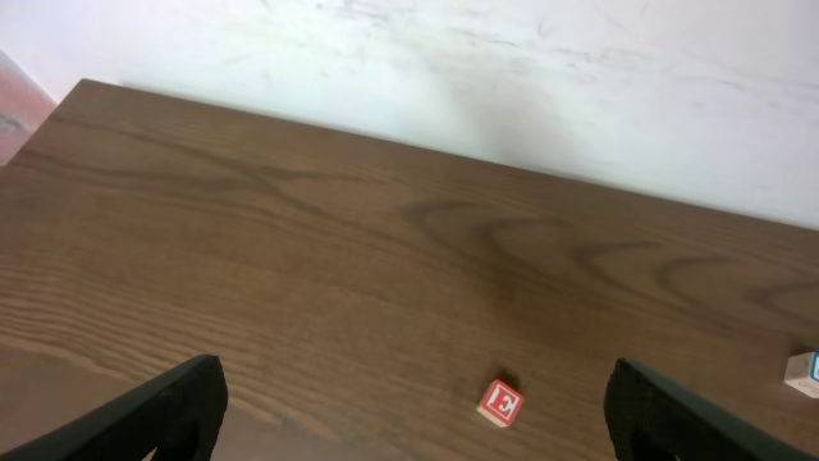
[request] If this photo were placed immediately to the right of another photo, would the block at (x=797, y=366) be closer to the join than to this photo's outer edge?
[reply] No
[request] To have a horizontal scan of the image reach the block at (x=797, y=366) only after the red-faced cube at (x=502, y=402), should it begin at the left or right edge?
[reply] Left
